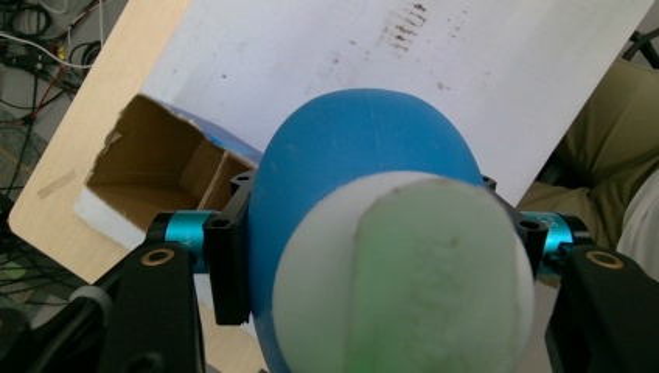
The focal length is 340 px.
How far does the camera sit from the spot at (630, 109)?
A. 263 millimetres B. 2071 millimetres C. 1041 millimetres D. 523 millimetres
D
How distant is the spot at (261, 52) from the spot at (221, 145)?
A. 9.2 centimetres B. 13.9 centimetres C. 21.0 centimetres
C
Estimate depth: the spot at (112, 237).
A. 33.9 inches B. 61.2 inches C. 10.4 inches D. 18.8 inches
D
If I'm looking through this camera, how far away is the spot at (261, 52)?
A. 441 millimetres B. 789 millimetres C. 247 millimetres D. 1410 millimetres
A
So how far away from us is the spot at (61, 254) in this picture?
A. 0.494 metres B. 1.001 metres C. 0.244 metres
A
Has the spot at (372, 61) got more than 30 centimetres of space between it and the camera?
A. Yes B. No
A
